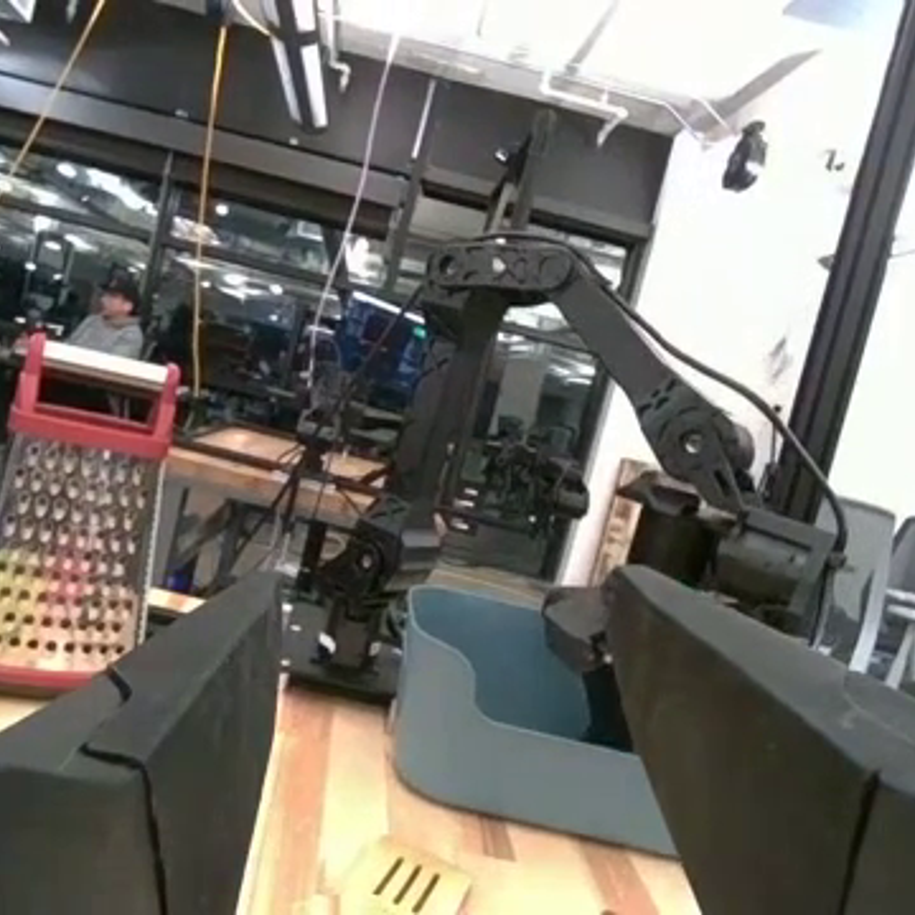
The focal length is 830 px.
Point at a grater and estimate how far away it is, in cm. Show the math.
Location: (52, 613)
Edge pixels: (21, 693), (129, 359)
Span in the image = sqrt((129 - 21)**2 + (693 - 359)**2) = 351 px
True span ~ 25.7 cm
Depth = focal length * true span / span in the image = 830 * 25.7 / 351 = 60.8 cm
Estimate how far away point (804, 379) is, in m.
0.756
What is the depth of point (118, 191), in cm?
465.2
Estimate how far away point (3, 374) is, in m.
4.422
